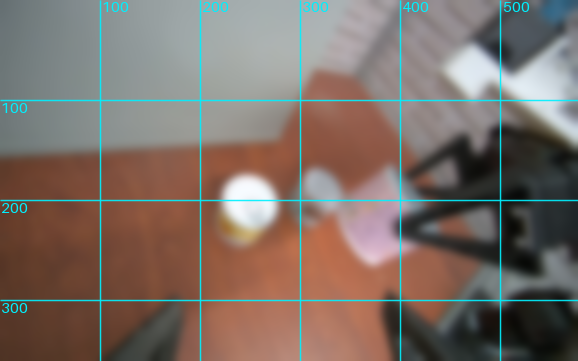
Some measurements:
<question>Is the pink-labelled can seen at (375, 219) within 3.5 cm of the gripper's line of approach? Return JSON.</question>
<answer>{"estimate": false}</answer>
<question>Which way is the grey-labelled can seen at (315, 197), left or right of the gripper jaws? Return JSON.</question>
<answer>{"estimate": "right"}</answer>
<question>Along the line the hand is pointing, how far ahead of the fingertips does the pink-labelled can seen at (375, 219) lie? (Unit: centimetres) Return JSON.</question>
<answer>{"estimate_cm": 8.7}</answer>
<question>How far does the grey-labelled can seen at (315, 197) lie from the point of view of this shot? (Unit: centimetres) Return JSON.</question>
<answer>{"estimate_cm": 31.7}</answer>
